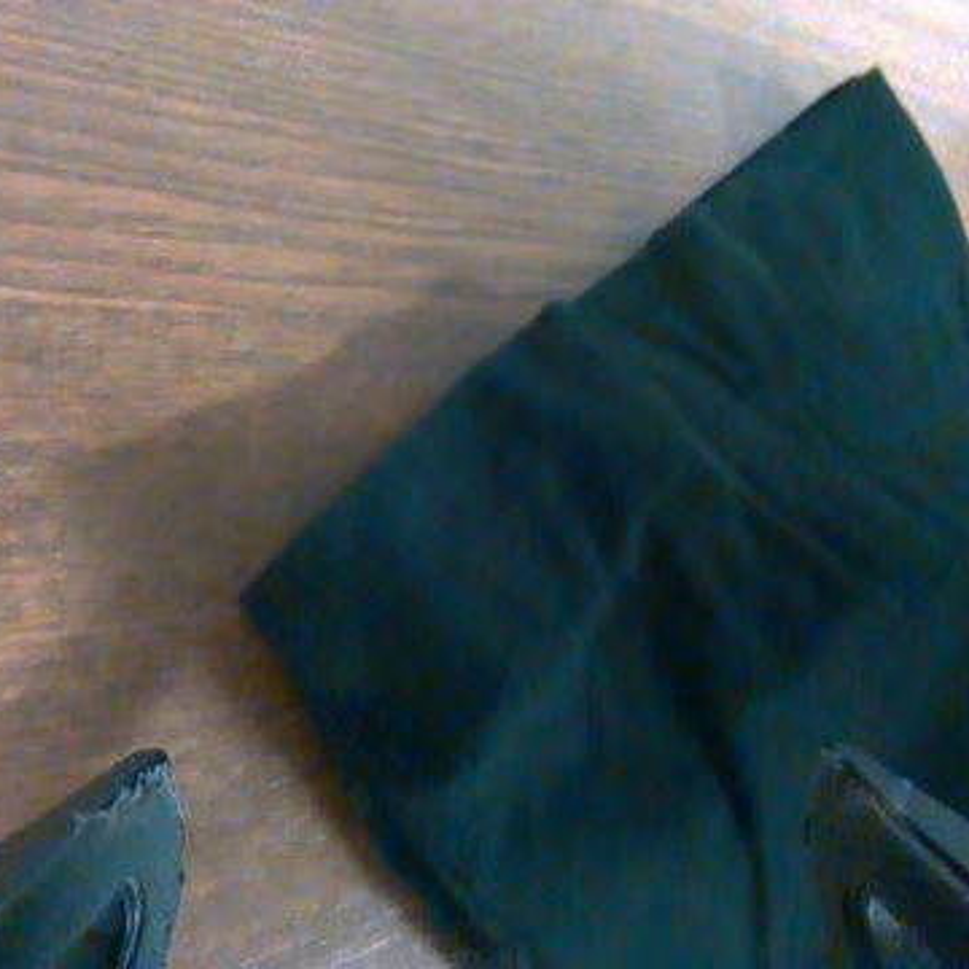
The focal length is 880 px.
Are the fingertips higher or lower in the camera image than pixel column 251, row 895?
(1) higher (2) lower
(1)
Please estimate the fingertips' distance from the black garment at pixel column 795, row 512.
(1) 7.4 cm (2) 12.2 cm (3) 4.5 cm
(2)
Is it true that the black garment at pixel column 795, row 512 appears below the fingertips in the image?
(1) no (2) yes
(1)
